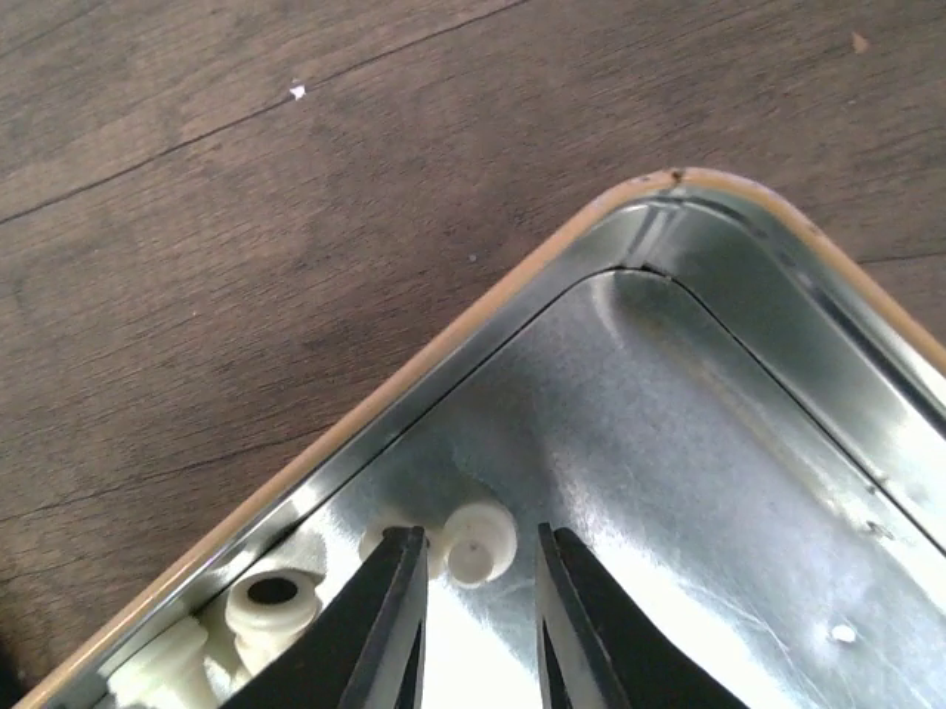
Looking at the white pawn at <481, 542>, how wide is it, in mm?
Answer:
15mm, roughly.
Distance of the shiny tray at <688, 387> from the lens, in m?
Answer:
Roughly 0.123m.
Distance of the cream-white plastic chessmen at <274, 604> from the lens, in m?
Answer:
I'd estimate 0.115m.
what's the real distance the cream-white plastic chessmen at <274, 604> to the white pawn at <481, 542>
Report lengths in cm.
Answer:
Looks like 4.3cm.
